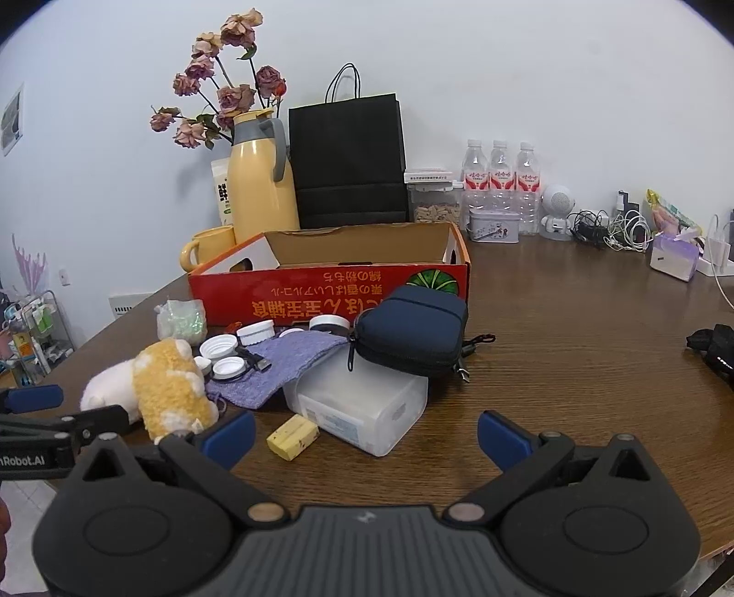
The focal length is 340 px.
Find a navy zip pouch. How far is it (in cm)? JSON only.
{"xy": [414, 332], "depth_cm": 21.6}
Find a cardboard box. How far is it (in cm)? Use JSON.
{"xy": [289, 278], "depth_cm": 35.1}
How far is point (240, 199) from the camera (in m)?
0.603
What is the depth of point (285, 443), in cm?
21.2
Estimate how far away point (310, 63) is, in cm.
65.4
